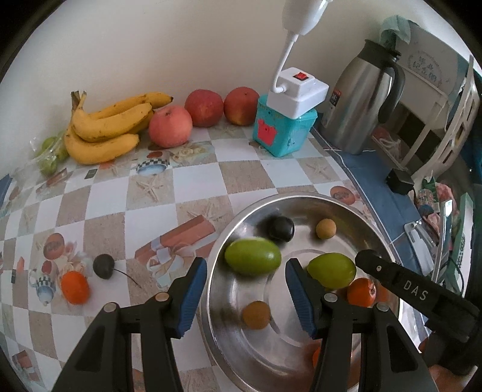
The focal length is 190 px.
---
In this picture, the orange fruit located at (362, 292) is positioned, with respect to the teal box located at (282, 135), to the right.
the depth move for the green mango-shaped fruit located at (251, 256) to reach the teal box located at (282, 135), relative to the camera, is farther
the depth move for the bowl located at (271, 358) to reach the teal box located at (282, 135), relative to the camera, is farther
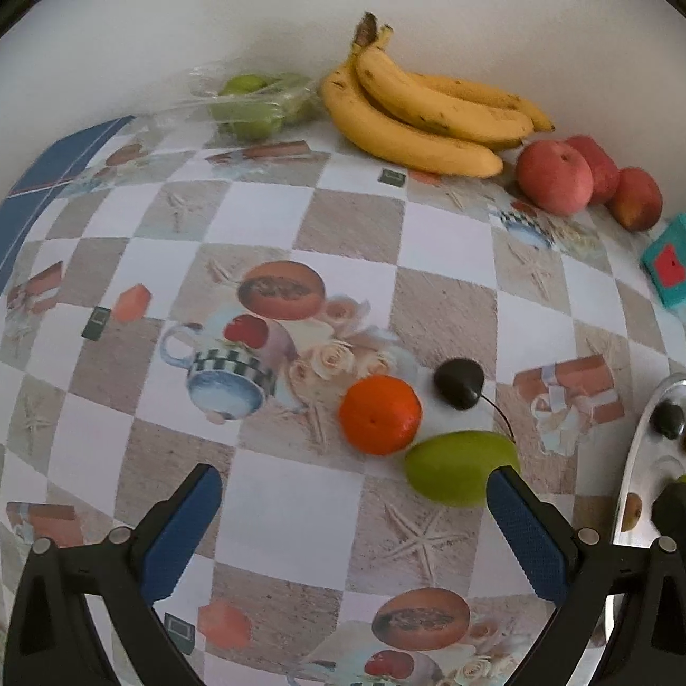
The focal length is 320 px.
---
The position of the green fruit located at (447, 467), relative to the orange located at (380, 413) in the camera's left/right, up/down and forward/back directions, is 3 centimetres to the right, 2 centimetres down and 1 centimetre back.
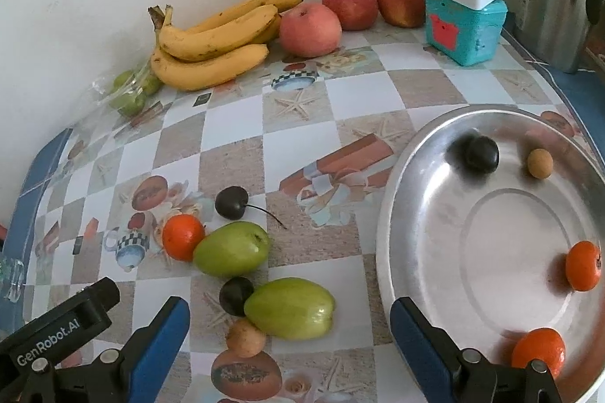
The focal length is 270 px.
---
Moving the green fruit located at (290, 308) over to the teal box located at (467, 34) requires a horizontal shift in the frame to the right.
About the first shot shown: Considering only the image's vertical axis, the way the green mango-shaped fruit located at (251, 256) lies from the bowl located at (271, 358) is up.
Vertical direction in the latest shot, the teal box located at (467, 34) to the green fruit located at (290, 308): down.
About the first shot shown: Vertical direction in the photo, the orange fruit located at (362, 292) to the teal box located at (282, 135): up.
